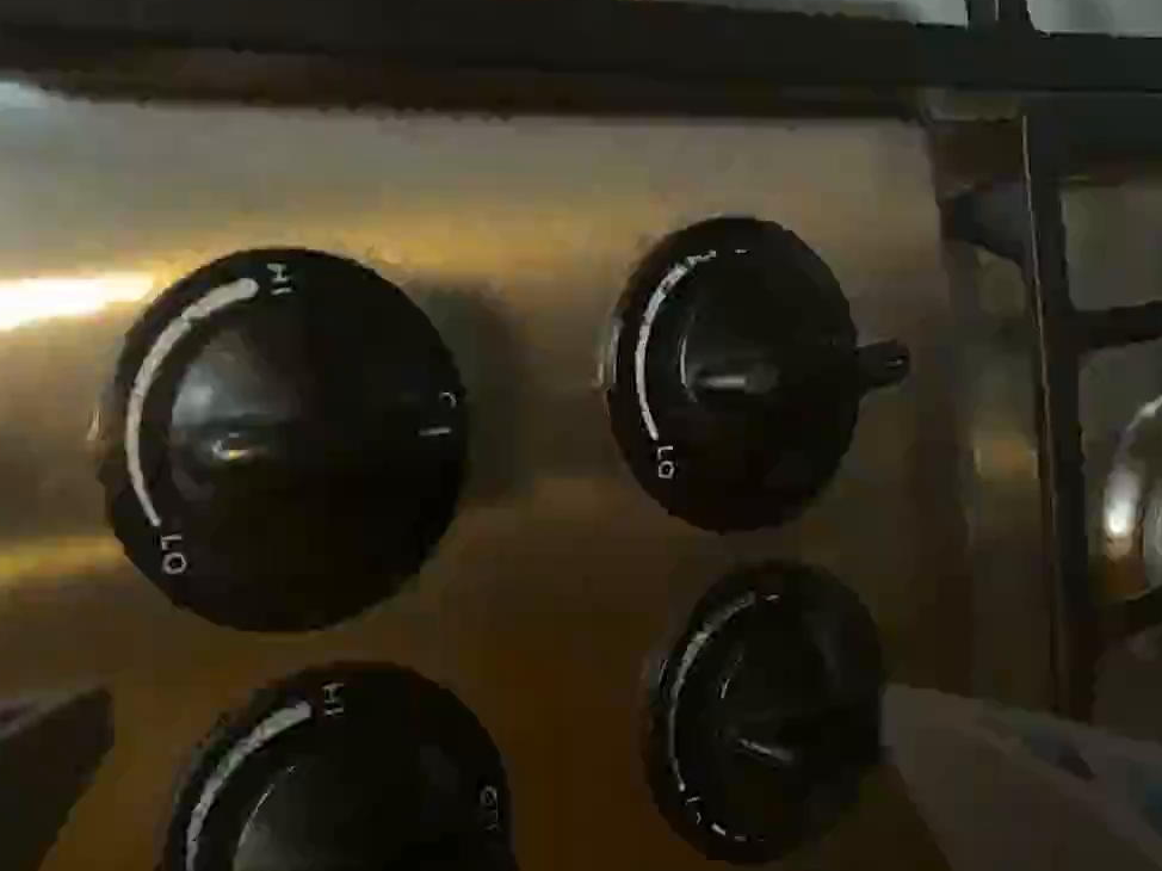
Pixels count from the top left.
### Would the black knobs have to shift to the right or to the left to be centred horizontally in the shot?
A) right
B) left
A

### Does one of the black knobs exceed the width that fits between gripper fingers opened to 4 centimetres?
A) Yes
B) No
A

